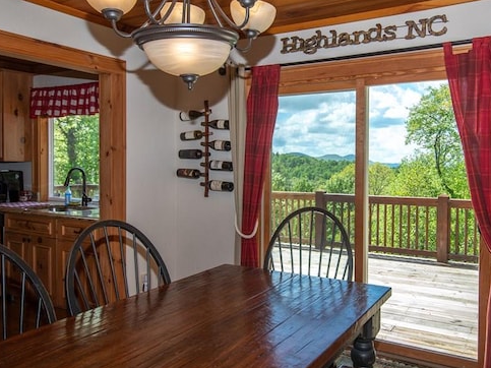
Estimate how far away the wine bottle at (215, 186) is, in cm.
356.5
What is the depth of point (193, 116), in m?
3.683
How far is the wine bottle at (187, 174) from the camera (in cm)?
368.2
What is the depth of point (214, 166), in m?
3.586
